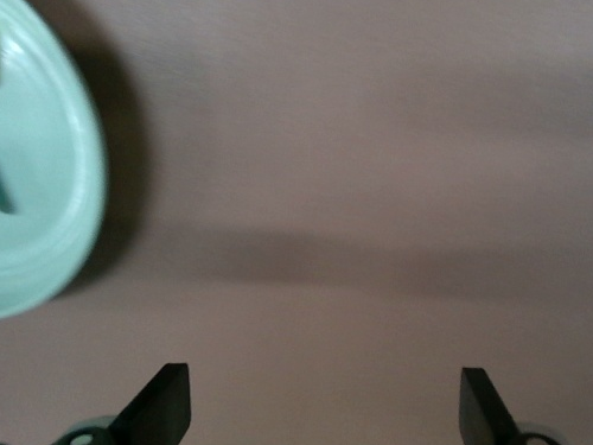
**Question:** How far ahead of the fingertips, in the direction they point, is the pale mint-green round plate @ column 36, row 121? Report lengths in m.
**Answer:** About 0.083 metres

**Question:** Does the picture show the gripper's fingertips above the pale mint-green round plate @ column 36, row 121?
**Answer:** No

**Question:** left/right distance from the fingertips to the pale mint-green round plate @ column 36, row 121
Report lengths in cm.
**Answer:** Left 15.7 centimetres

